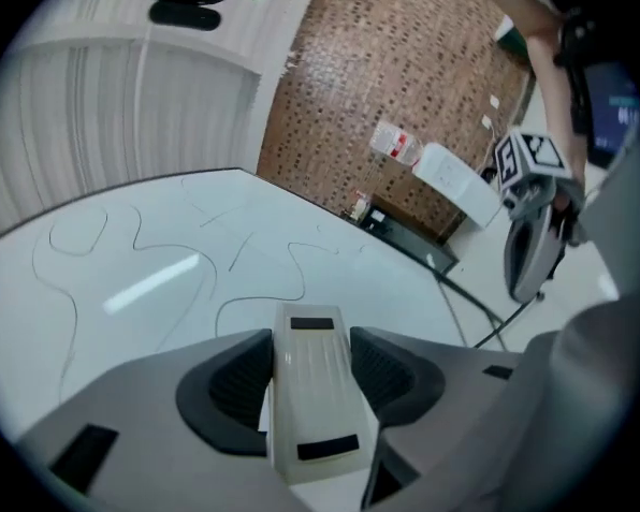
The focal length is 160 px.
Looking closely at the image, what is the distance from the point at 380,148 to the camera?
1169mm

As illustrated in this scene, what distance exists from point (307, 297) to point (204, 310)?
0.136 meters

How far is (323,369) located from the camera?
0.086 metres

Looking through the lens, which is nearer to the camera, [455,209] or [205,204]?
[205,204]

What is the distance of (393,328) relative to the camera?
25.8 cm

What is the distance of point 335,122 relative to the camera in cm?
138.2

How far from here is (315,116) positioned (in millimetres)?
1385

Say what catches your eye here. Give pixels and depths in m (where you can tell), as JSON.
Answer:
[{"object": "eraser", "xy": [314, 394], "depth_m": 0.075}, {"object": "whiteboard", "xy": [130, 286]}]

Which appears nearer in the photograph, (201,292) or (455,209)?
(201,292)

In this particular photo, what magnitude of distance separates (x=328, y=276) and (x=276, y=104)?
6.967 ft

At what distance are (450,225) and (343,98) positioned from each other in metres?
1.839

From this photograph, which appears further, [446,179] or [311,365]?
[446,179]

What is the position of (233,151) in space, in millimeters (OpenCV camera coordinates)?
(-1181, -1425, 1795)

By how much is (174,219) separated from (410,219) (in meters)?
1.926

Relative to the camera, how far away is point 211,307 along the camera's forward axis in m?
0.156

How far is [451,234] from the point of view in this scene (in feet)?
5.401

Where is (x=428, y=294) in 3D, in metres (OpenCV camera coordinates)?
(0.317, 0.116, 0.422)

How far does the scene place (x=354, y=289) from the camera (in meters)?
0.297
